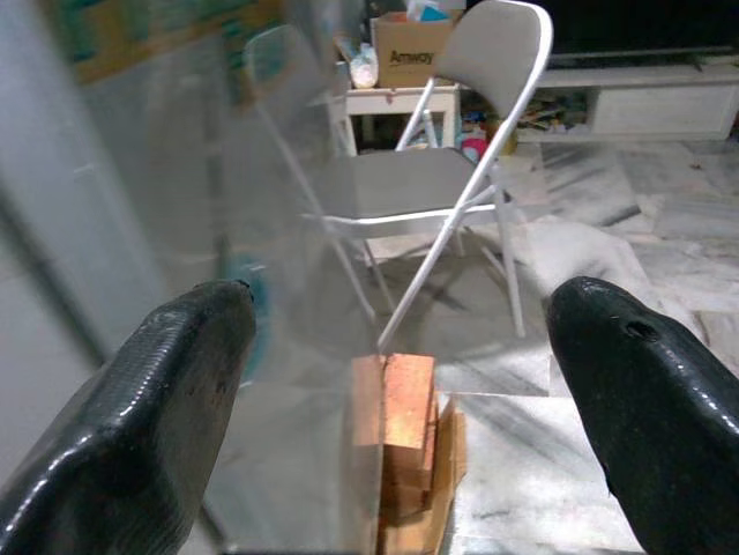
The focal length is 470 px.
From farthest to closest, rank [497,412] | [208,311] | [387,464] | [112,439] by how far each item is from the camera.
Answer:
[497,412] → [387,464] → [208,311] → [112,439]

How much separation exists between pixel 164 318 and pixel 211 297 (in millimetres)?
10

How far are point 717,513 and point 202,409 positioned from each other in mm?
72

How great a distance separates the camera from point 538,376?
108.2 cm

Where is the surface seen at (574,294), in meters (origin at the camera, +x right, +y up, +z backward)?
(0.040, -0.003, -0.093)

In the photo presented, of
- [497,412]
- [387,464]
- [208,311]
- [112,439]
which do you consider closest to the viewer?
[112,439]

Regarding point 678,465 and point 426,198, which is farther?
point 426,198

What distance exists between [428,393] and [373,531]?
0.862 ft

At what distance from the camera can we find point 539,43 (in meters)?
0.81

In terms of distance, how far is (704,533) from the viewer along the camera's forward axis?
6.2 centimetres

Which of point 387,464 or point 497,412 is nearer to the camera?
point 387,464

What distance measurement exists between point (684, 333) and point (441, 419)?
0.96 m

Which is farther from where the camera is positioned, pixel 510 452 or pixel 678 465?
pixel 510 452

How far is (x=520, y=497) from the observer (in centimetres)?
86.5

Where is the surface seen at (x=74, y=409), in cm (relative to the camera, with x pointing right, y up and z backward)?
(-3.8, -1.7, -6.0)

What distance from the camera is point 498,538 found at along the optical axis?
0.81 m

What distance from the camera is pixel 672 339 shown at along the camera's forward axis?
0.07 meters

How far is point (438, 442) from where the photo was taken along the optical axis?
932 mm

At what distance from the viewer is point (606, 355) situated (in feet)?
0.26

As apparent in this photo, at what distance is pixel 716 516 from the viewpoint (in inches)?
2.36

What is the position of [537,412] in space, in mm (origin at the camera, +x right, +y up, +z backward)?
(350, -288, -1004)

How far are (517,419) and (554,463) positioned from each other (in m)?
0.11

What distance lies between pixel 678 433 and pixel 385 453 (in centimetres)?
76.8
